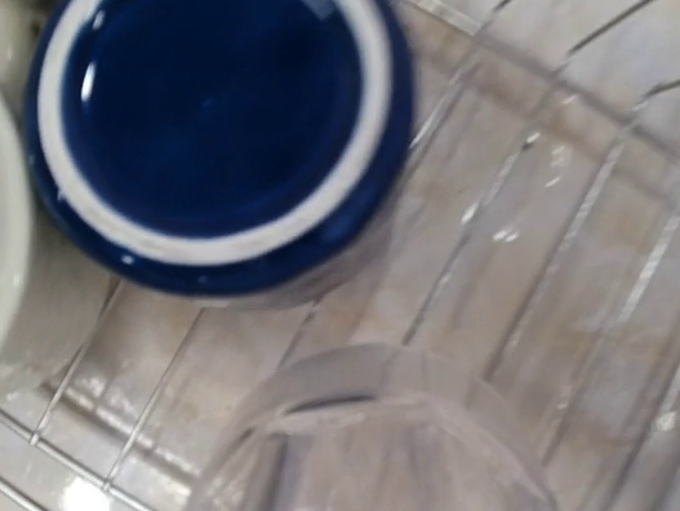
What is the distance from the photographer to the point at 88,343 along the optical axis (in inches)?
9.05

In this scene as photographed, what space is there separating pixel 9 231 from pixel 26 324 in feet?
0.08

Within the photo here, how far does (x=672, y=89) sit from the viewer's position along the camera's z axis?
0.784 ft

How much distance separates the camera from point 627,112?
0.24m

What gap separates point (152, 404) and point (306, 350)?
0.194 ft

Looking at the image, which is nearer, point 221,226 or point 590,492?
point 221,226

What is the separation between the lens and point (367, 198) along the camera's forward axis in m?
0.12

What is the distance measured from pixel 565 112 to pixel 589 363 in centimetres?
9.4

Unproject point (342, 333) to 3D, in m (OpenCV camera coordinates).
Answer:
(0.001, 0.028, 0.231)

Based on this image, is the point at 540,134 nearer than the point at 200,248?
No

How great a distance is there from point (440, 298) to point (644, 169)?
0.09m

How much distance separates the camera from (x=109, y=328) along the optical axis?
23.1 cm

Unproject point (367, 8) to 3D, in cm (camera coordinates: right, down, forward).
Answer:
(0.5, -4.8, 12.4)

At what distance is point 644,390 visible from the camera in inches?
9.05

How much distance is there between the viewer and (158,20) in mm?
127

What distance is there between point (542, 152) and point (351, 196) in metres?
0.14

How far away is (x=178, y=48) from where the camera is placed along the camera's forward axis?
0.13 meters

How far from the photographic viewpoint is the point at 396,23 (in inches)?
4.96

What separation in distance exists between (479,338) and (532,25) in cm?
12.2

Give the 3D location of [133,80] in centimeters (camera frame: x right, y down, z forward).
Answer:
(-4.2, -3.5, 12.7)
